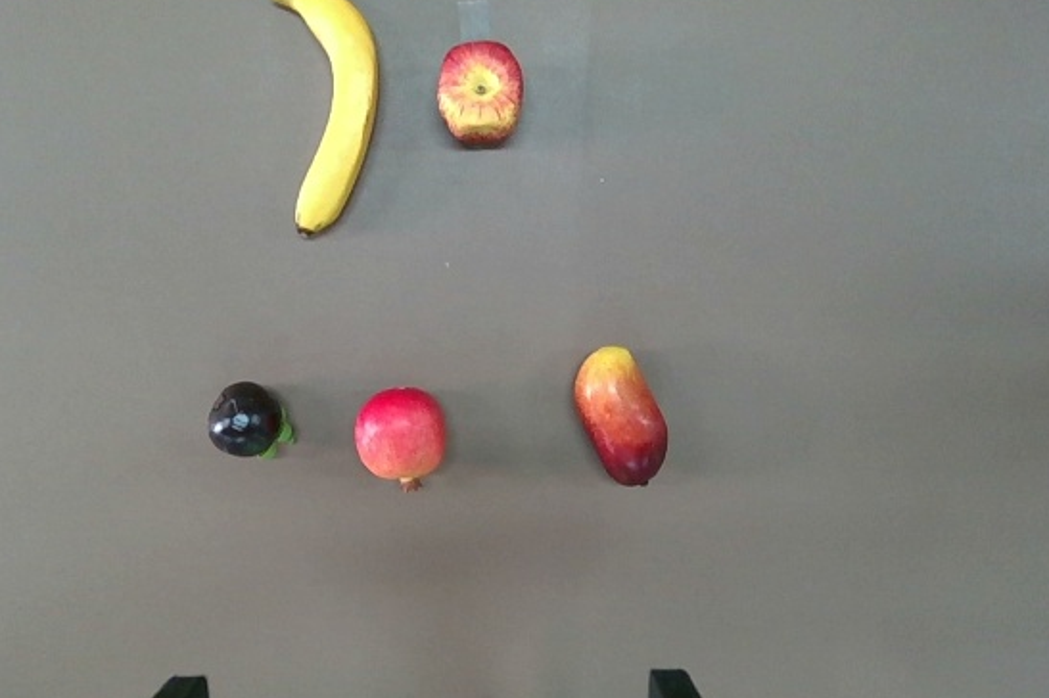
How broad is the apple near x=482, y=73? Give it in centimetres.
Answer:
6.3 cm.
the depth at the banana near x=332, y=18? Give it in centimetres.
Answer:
55.6 cm.
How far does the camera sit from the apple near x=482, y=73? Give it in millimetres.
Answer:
548 mm.
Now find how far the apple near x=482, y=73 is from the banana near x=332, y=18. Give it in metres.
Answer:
0.122 m.
